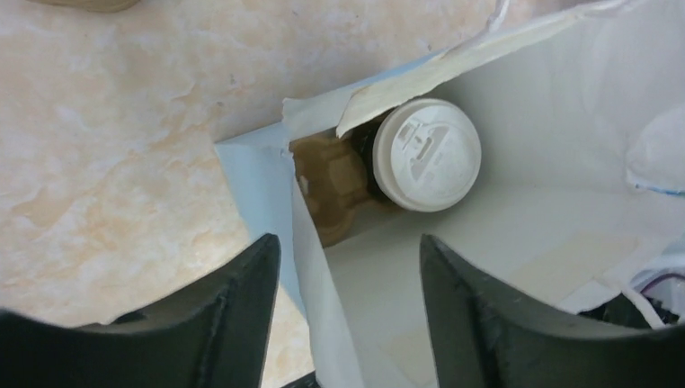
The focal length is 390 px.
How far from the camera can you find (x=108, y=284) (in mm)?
339

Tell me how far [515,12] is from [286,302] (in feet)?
1.464

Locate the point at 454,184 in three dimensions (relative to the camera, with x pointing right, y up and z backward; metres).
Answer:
(0.090, 0.007, -0.311)

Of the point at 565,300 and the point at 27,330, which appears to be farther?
the point at 565,300

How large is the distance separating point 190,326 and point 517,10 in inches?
21.54

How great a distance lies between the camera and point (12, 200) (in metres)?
0.309

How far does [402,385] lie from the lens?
0.170 metres

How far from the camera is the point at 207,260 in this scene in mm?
369

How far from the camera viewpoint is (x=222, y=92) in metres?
0.361

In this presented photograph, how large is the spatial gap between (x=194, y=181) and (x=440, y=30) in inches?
12.44

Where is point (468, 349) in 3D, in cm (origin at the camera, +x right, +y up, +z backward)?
(2.8, -3.5, -8.6)

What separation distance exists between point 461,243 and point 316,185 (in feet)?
0.460

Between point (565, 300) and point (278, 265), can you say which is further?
point (565, 300)

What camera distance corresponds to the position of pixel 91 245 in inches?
13.05

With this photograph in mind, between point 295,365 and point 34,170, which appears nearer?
point 34,170

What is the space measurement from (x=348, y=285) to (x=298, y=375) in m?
0.197

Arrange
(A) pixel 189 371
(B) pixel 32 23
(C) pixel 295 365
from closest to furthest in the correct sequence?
(A) pixel 189 371 < (B) pixel 32 23 < (C) pixel 295 365

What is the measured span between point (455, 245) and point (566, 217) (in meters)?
0.076

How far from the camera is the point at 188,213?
35.9cm

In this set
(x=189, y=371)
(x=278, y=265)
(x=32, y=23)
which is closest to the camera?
(x=189, y=371)

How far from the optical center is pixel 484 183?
338 millimetres

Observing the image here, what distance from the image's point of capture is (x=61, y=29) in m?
0.311

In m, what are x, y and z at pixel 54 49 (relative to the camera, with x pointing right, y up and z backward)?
(-0.230, 0.115, -0.310)
